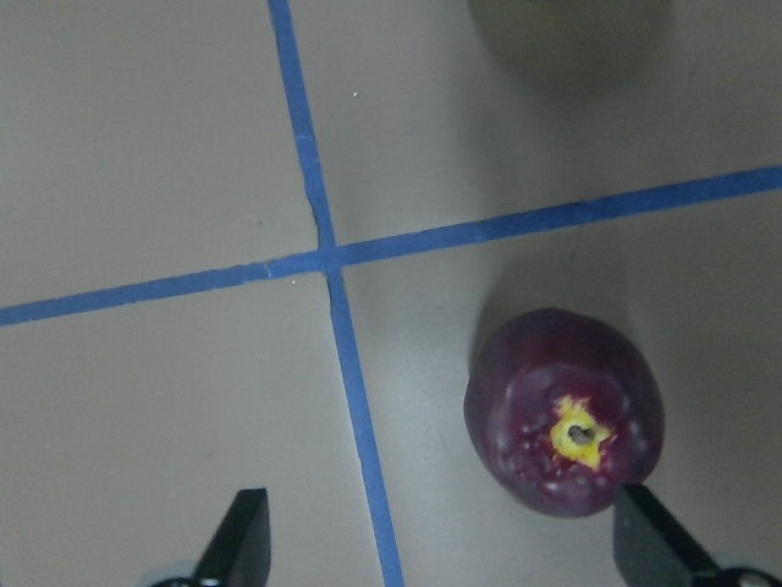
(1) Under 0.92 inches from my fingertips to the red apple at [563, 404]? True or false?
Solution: False.
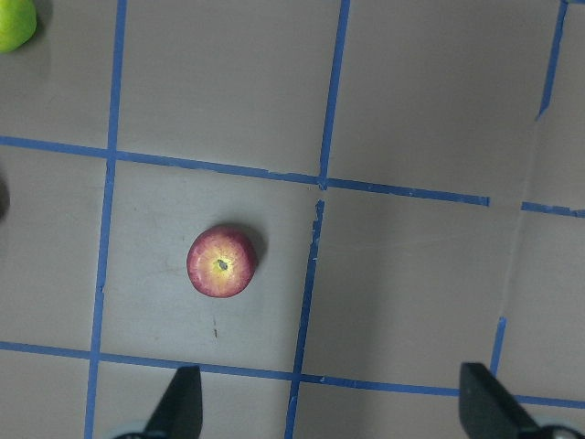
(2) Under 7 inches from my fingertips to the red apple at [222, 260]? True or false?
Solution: False.
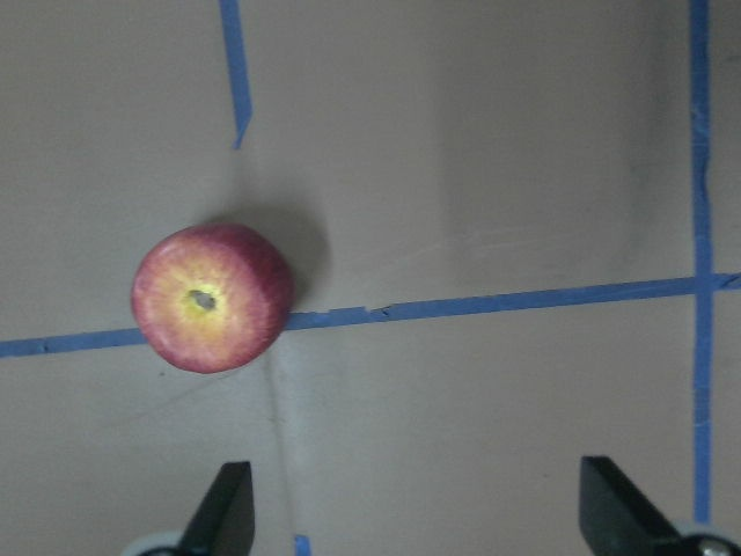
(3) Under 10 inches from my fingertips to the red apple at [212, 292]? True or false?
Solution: True.
